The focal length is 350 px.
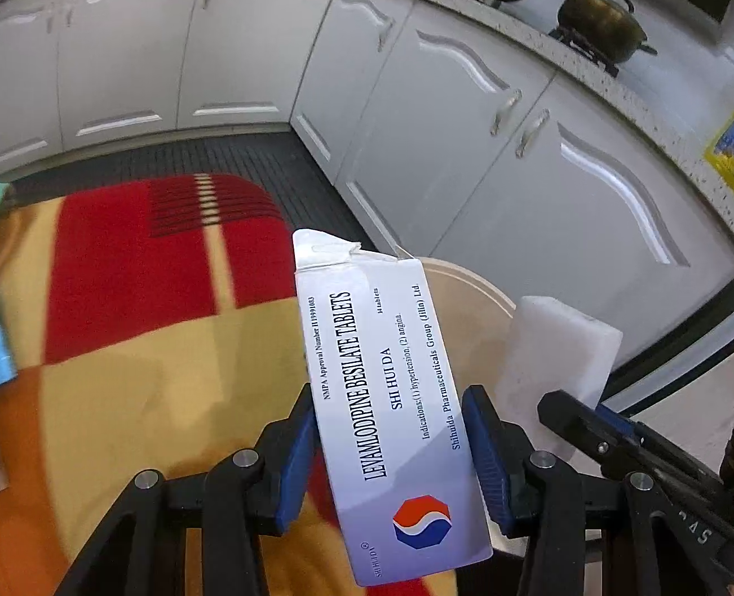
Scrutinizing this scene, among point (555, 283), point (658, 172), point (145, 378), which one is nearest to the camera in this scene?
point (145, 378)

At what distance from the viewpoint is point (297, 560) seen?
0.132 meters

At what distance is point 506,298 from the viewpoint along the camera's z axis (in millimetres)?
414

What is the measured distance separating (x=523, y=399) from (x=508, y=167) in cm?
55.1

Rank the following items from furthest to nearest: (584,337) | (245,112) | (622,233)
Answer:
(245,112) → (622,233) → (584,337)

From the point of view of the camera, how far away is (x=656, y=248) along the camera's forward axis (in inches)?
15.31

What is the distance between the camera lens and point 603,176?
0.436 metres

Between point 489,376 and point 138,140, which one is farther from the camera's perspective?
point 138,140

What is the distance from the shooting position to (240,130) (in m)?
1.195

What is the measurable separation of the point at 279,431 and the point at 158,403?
112 millimetres

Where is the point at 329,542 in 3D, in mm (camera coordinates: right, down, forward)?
(-21, 122, 143)

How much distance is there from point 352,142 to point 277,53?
0.490 meters

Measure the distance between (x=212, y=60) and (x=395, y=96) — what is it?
67.3 cm

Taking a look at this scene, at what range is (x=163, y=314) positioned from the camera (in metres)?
0.186

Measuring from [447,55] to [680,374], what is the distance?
0.741 meters

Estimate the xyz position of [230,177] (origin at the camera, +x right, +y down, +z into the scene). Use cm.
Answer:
(-12.5, -11.0, 28.7)

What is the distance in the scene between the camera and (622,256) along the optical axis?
44.2cm

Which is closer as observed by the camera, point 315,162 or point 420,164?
point 420,164

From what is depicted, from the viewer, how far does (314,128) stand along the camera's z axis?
1.132 meters

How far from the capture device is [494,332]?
43.1cm

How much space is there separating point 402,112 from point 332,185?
1.483 ft

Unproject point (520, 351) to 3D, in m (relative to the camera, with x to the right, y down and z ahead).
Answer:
(0.077, 0.027, 0.162)

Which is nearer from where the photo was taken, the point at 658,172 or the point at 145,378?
the point at 145,378
